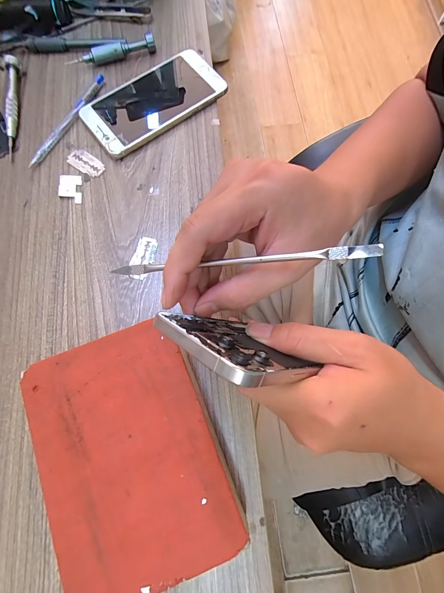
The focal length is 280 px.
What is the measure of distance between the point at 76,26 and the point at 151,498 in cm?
51.9

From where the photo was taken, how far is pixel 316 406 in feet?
0.511

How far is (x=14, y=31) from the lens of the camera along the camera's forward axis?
1.122 ft

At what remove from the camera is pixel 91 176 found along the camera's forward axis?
292 millimetres

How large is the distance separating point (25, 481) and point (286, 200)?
0.281m

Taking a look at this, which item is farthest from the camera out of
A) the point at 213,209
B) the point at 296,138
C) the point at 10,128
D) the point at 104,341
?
the point at 296,138

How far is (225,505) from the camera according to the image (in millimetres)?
181

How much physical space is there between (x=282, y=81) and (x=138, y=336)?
1.555 m

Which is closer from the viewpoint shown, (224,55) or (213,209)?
(213,209)

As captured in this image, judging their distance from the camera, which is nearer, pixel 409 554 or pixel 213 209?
pixel 213 209

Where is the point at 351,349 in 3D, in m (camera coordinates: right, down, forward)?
(0.078, 0.032, 0.173)

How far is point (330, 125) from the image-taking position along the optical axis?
3.967 ft

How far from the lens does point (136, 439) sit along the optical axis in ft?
0.621

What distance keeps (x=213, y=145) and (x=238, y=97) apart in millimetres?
1257

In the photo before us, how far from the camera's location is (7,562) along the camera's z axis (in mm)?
200

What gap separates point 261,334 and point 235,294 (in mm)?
37

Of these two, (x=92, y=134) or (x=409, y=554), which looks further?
(x=409, y=554)

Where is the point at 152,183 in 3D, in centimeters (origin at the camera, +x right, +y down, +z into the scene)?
(-7.2, -11.7, 29.0)

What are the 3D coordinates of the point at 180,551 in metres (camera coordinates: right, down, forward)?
(-0.026, 0.157, 0.173)

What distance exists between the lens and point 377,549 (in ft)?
1.354

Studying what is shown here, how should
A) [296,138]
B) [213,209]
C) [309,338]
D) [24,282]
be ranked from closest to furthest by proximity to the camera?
[213,209] < [309,338] < [24,282] < [296,138]

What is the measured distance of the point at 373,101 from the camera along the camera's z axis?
1224 mm

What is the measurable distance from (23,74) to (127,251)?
266 millimetres
